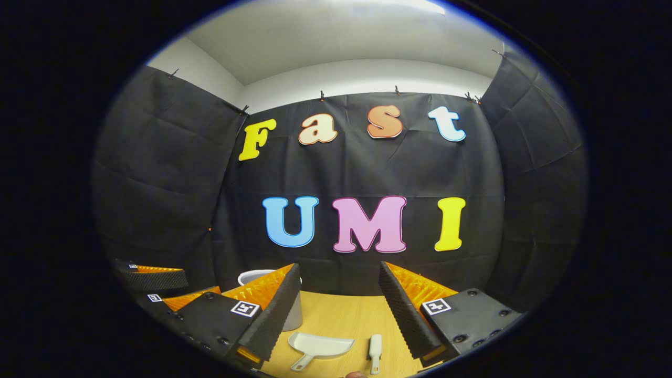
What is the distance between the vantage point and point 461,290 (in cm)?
51.3
